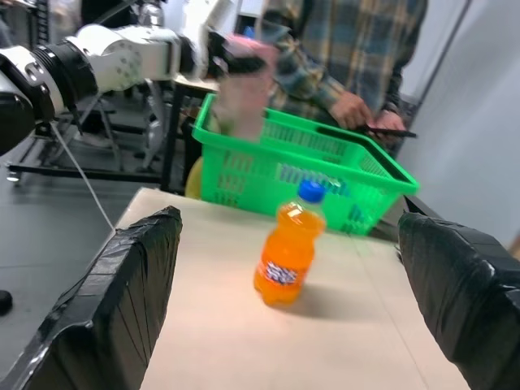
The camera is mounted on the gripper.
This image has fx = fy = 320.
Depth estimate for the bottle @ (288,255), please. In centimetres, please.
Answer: 37 cm.
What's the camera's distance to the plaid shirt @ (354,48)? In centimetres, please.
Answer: About 88 cm.
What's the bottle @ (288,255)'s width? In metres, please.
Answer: Looks like 0.06 m.
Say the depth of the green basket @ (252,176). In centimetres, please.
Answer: 56 cm from the camera.
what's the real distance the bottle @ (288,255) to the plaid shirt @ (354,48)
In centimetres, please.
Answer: Roughly 73 cm.
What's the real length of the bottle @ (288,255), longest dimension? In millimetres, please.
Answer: Best guess, 159 mm.
